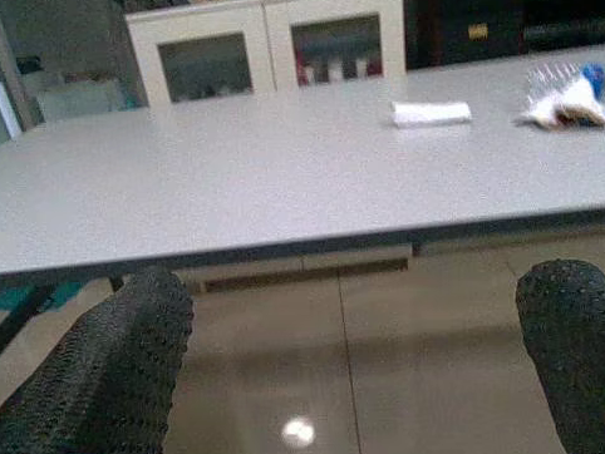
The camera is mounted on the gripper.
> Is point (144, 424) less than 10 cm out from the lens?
Yes
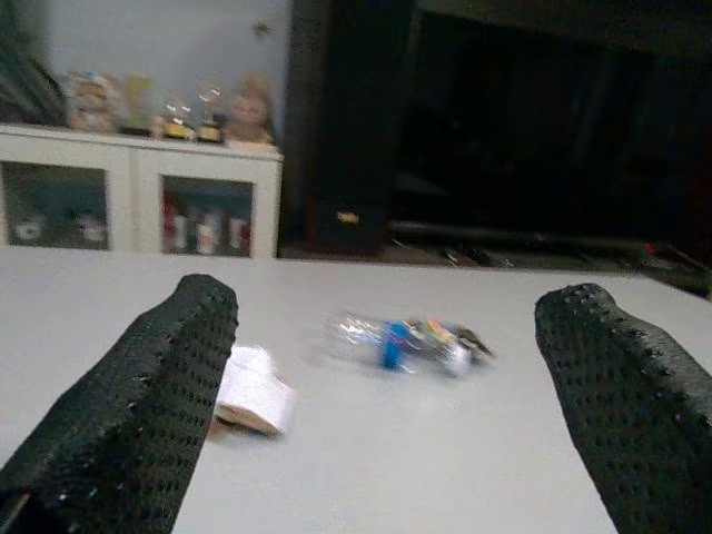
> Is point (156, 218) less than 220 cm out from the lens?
Yes
